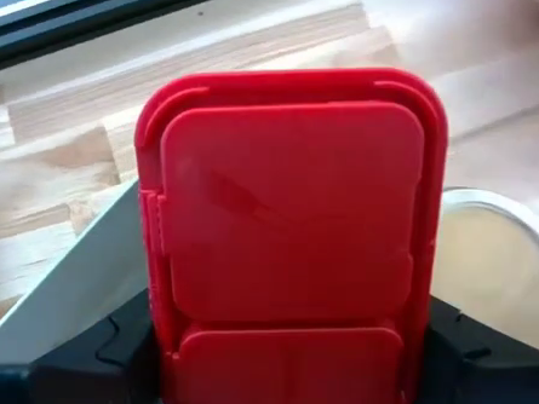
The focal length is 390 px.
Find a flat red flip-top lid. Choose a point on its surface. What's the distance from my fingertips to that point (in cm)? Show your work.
Where the fingertips would meet: at (269, 281), depth ≈ 11.0 cm
Flat red flip-top lid: at (291, 244), depth ≈ 6.4 cm
Ahead = object depth − fingertip depth = 6.4 − 11.0 = -4.6 cm
Right of the fingertips ≈ -0.1 cm
Down from the fingertips ≈ -1.4 cm
Distance = √(ahead² + right² + down²) = √((-4.6)² + (-0.1)² + (-1.4)²) = 4.8 cm
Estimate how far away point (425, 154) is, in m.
0.06
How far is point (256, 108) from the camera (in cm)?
6.0
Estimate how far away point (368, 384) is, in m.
0.07
